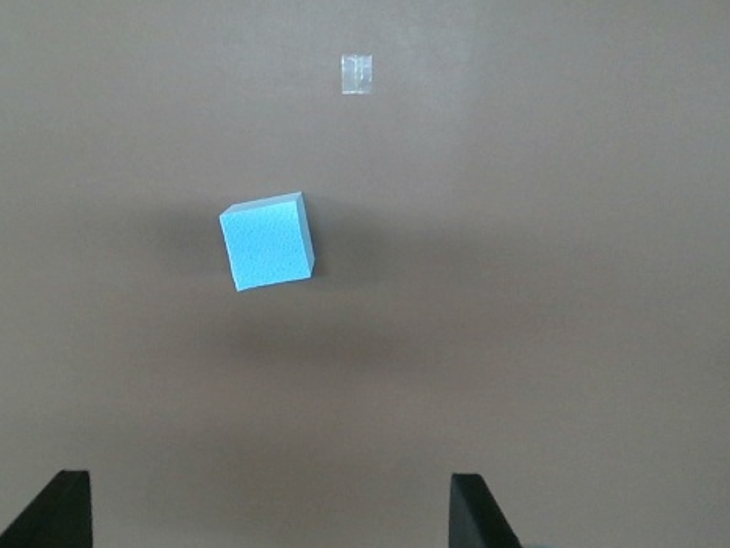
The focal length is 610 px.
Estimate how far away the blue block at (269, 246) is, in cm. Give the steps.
True span ≈ 6.4 cm
Endpoints: (260, 200), (276, 283)
Span in pixels = √((276 − 260)² + (283 − 200)²) = 85 px
Depth = focal length × true span / span in pixels = 610 × 6.4 / 85 = 45.9 cm
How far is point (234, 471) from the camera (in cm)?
57.0
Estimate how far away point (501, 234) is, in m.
0.506
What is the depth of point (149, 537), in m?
0.592
